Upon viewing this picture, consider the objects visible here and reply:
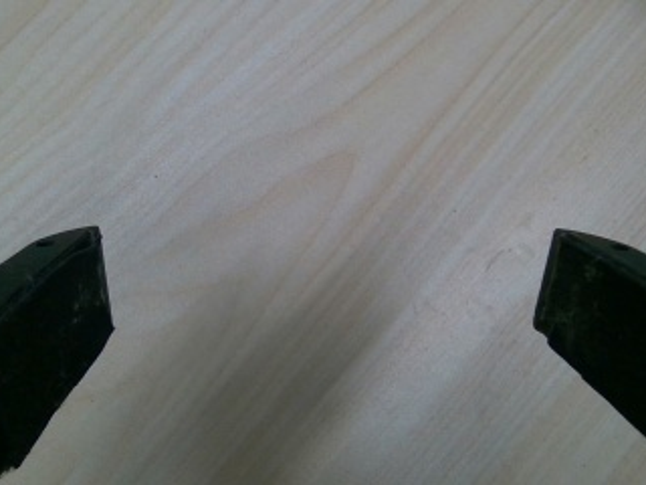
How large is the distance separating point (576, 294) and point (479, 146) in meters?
0.081

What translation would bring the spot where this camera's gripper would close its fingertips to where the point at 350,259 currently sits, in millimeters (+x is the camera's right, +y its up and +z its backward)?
(7, -4, -32)

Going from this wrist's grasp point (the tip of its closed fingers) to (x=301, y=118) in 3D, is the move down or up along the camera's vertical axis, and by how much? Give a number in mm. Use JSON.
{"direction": "up", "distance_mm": 44}

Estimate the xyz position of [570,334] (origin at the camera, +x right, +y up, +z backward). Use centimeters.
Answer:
(4.9, -1.8, -8.9)

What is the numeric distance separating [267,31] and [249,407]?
0.410 feet

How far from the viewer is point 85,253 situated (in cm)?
7.7

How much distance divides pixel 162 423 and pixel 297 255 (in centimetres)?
6.6

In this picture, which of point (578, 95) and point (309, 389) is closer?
point (309, 389)

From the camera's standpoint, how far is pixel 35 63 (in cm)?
13.8

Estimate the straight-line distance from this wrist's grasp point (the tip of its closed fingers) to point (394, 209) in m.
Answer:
0.044

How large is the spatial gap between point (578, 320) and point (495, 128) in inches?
3.55

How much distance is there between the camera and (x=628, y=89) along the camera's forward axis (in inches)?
6.57

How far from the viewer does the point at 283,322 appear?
138 millimetres

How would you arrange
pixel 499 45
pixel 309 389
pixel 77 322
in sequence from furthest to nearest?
pixel 499 45, pixel 309 389, pixel 77 322

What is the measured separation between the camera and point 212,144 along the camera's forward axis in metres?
0.143

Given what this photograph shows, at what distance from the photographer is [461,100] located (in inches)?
6.19

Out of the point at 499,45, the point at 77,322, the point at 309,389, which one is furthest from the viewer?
the point at 499,45

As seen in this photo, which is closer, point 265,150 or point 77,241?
point 77,241

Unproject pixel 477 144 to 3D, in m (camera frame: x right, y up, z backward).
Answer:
(0.053, 0.034, -0.156)

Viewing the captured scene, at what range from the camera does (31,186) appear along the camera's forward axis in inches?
5.21

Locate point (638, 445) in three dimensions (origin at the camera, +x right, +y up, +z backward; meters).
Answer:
(0.103, -0.066, -0.150)

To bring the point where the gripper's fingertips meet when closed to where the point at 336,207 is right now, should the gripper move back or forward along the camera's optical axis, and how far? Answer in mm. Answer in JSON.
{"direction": "forward", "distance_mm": 34}

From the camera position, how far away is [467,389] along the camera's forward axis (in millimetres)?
144

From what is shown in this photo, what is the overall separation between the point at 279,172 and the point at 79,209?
65 mm

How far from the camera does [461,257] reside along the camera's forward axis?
15.0 centimetres

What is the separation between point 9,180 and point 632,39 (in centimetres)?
22.5

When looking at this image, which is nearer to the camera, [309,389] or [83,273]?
[83,273]
